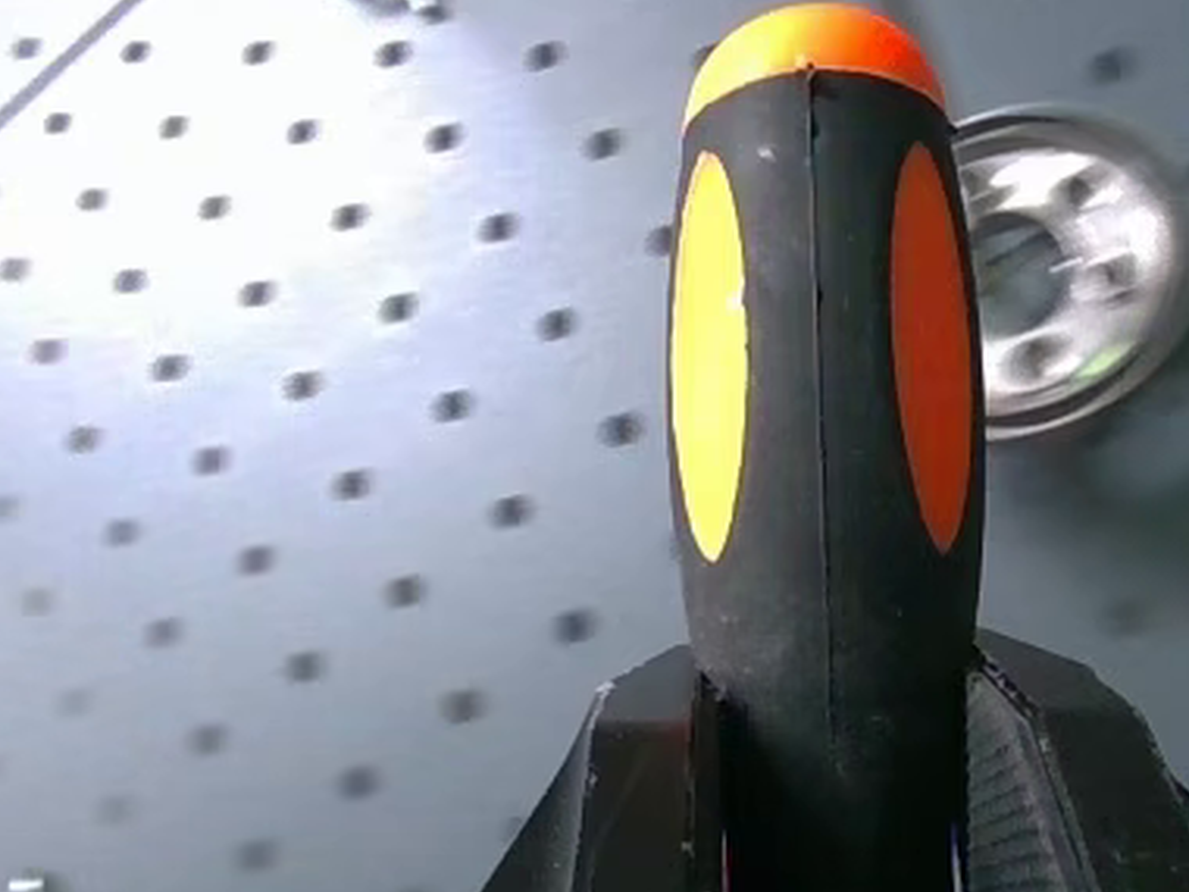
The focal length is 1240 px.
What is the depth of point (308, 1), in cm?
25.5
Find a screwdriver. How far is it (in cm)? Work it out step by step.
Location: (827, 377)
Edges: (699, 664), (971, 656)
Apparent size = √((971 − 699)² + (664 − 656)²) = 272 px
Physical size ≈ 2.0 cm
Depth = focal length × physical size ÷ apparent size = 1240 × 2.0 ÷ 272 = 9.1 cm
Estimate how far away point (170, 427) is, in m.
0.25
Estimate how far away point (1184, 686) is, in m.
0.18
